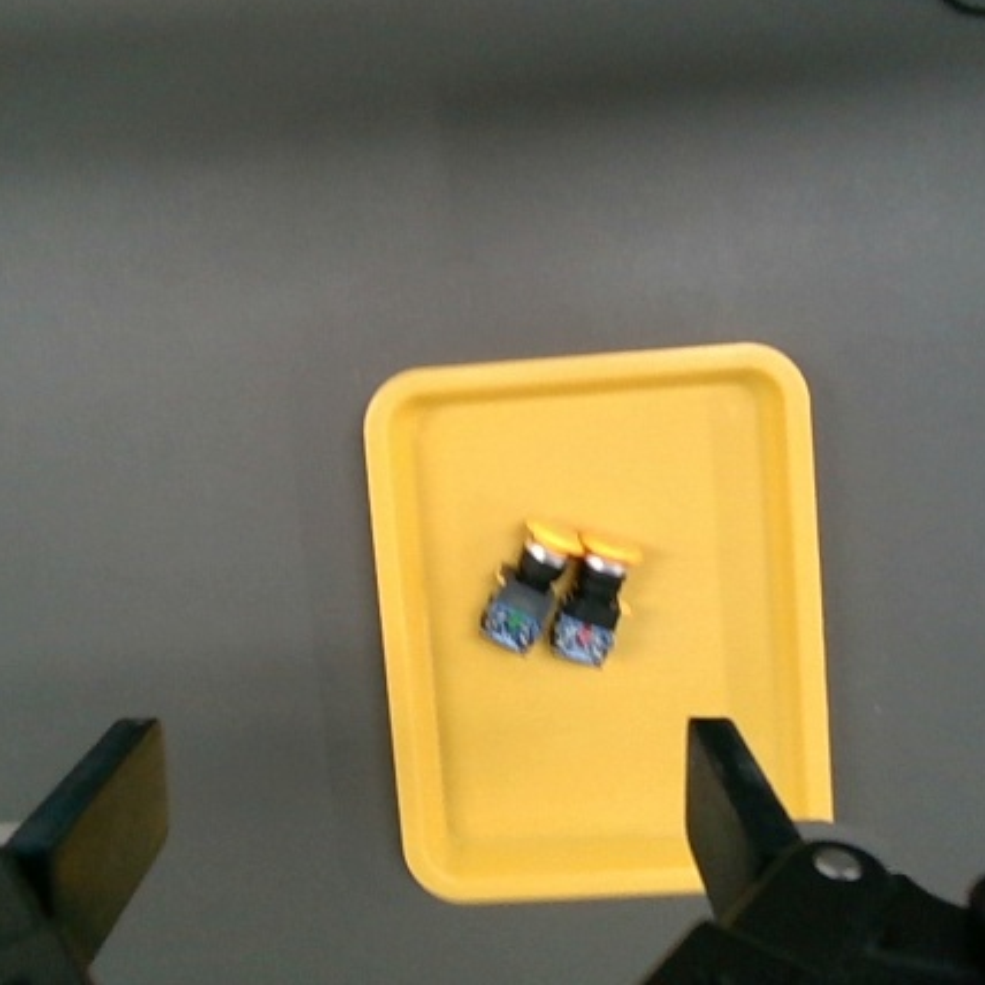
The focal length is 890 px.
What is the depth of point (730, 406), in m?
0.549
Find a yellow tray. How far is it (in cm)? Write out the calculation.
Location: (539, 765)
Edges: (582, 358), (622, 893)
Apparent span = sqrt((622 - 582)**2 + (893 - 358)**2) = 536 px
True span ~ 33.5 cm
Distance = focal length * true span / apparent span = 890 * 33.5 / 536 = 55.6 cm
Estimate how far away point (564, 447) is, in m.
0.558
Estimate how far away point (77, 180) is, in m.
0.569
